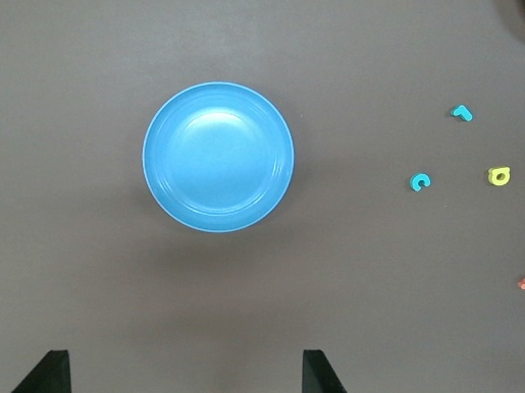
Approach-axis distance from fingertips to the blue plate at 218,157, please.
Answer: 37.9 cm.
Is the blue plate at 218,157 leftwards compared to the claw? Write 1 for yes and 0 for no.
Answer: 0
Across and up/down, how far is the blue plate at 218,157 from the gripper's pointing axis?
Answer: Right: 1.8 cm / up: 9.9 cm.
